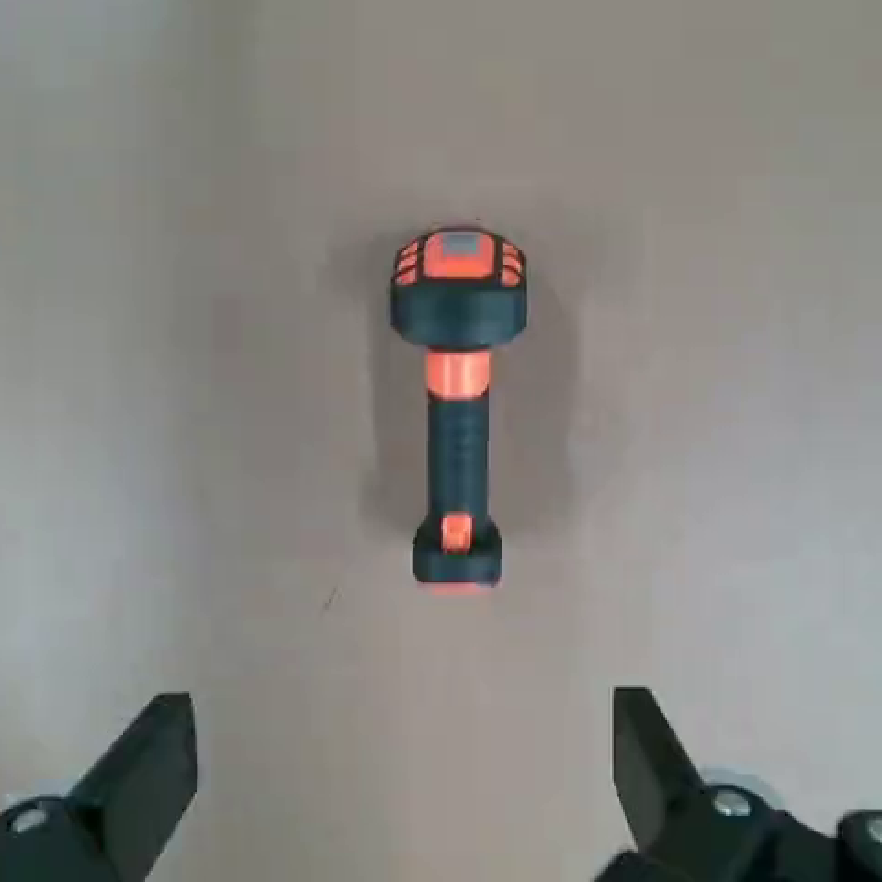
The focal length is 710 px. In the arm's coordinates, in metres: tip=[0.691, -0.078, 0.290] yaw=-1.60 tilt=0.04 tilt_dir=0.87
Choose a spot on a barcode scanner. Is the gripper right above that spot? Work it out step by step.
Barcode scanner: pixel (456, 427)
Where the gripper would land: (445, 514)
Error right in the image ≈ 0.006 m
Error up in the image ≈ 0.044 m
Image right, in the arm's axes = (cos(yaw), sin(yaw)) = (cos(-1.60), sin(-1.60)) = (-0.029, -1.000)
Image up, in the arm's axes = (-sin(yaw), cos(yaw)) = (1.000, -0.029)
Move = error right × image right + error up × image up = 0.006 × (-0.029, -1.000) + 0.044 × (1.000, -0.029) = (0.044, -0.007) m
Target = tip + move = (0.691, -0.078) + (0.044, -0.007) = (0.735, -0.085) m
Length of the move = √(0.044² + (-0.007)²) = 0.045 m
Lined up (within 0.02 m)? 0.045 ≥ 0.02, so no
